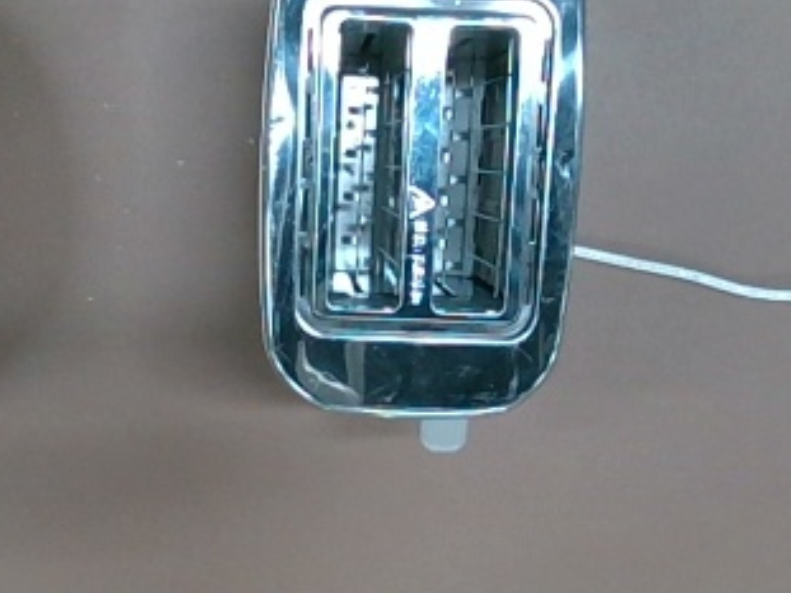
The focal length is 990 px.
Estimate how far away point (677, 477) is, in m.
0.694
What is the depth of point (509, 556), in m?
0.698
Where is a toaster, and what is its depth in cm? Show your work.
Position in the image: (423, 184)
Endpoints: (263, 153), (576, 170)
Size in the image = sqrt((576 - 263)**2 + (170 - 153)**2) = 313 px
Real size ~ 15.2 cm
Distance from the camera = focal length * real size / size in the image = 990 * 15.2 / 313 = 48.1 cm
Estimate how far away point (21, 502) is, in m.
0.679
